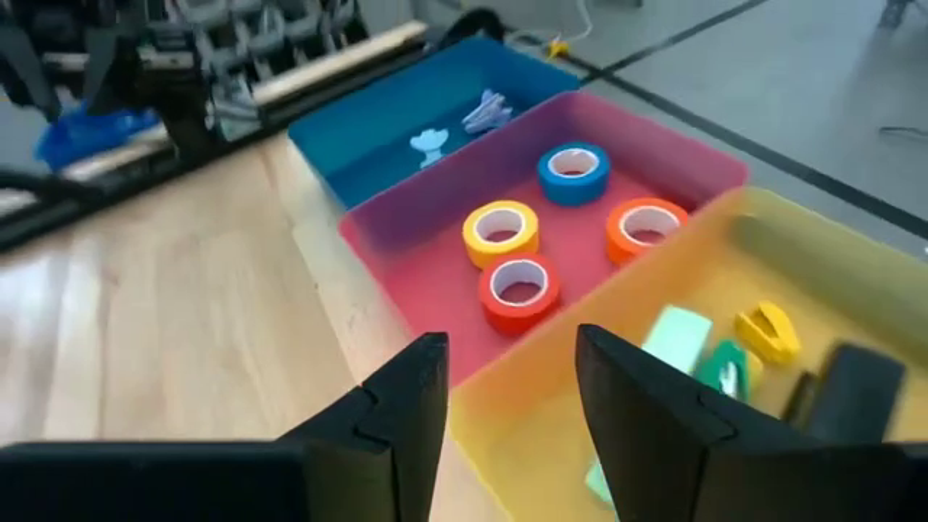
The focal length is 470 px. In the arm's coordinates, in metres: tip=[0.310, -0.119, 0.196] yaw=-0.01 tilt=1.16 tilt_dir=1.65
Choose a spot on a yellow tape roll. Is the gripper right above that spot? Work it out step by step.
Yellow tape roll: pixel (503, 216)
Going straight down, the gripper lands: below the picture
Error right in the picture ≈ -0.012 m
Error up in the picture ≈ 0.248 m
Picture right, in the arm's axes = (cos(yaw), sin(yaw)) = (cos(-0.01), sin(-0.01)) = (1.000, -0.010)
Picture up, in the arm's axes = (-sin(yaw), cos(yaw)) = (0.010, 1.000)
Move = error right · picture right + error up · picture up = -0.012 · (1.000, -0.010) + 0.248 · (0.010, 1.000) = (-0.010, 0.248) m
New position = tip + move = (0.310, -0.119) + (-0.010, 0.248) = (0.300, 0.129) m
Length of the move = √((-0.010)² + 0.248²) = 0.248 m
Lined up (within 0.02 m)? 0.248 ≥ 0.02, so no
